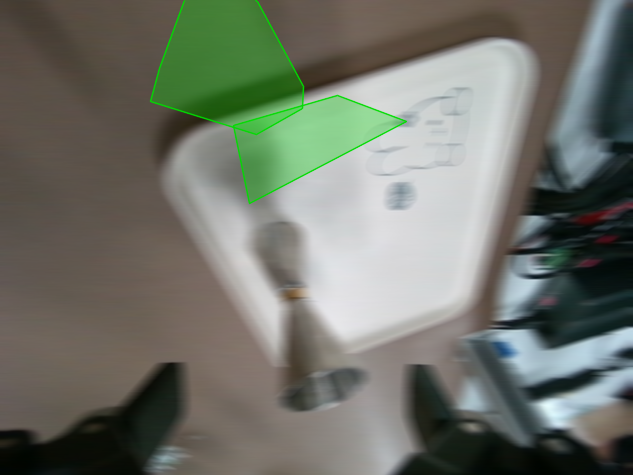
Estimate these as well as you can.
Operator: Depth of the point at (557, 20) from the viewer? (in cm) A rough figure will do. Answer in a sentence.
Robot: I'd say 21 cm.
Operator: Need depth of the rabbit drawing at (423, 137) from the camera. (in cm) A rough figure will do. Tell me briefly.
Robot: Roughly 25 cm from the viewpoint.
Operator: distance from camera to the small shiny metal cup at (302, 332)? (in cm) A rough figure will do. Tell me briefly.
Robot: 21 cm or so.
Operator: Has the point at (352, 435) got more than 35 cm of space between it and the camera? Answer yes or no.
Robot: Yes
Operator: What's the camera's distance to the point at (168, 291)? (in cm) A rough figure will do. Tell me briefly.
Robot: About 29 cm.
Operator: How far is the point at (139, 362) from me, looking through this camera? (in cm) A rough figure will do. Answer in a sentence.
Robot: It's 35 cm away.
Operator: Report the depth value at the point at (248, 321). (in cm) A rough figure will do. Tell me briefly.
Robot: About 35 cm from the camera.
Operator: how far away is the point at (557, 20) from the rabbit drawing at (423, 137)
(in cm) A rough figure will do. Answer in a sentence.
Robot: I'd say 9 cm.
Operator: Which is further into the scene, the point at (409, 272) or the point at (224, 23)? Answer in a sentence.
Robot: I'd go with the point at (409, 272).
